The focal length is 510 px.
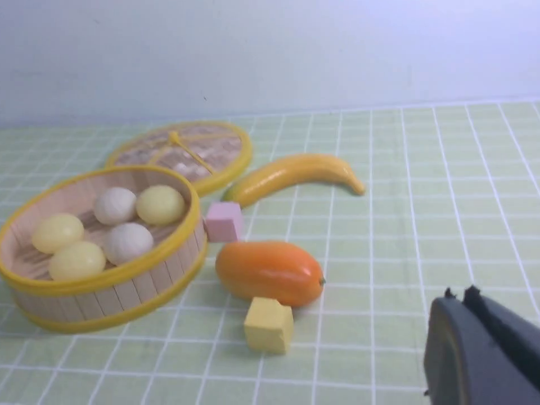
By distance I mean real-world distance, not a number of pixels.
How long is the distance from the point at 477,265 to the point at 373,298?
110 mm

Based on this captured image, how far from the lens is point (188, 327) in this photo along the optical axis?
495 millimetres

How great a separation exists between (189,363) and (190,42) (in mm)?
552

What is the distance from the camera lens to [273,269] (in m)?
0.473

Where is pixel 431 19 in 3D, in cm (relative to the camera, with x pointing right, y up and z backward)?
(23.3, 26.5, -75.1)

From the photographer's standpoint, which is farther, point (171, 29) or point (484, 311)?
point (171, 29)

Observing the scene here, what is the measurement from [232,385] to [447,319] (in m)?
0.365

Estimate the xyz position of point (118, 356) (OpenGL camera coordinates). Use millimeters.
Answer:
(-143, -146, -478)

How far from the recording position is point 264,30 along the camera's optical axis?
800mm

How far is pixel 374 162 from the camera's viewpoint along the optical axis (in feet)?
2.268

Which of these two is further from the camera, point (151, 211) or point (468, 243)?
point (151, 211)

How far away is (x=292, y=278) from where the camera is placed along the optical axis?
466 millimetres

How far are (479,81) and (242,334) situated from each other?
22.13 inches

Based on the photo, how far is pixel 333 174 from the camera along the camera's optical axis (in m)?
0.653

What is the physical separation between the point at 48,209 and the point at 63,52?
14.82 inches

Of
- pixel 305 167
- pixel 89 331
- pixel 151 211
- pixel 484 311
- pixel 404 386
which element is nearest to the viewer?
pixel 484 311

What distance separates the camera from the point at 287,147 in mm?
765

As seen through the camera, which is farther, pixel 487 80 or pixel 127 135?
pixel 127 135

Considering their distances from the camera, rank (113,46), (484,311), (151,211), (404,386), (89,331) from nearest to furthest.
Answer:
(484,311), (404,386), (89,331), (151,211), (113,46)

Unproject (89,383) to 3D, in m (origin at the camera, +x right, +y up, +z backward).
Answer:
(-0.163, -0.164, -0.458)

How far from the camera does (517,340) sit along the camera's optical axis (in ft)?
0.300

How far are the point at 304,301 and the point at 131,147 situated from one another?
45.3 centimetres

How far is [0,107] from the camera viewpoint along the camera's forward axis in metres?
0.970
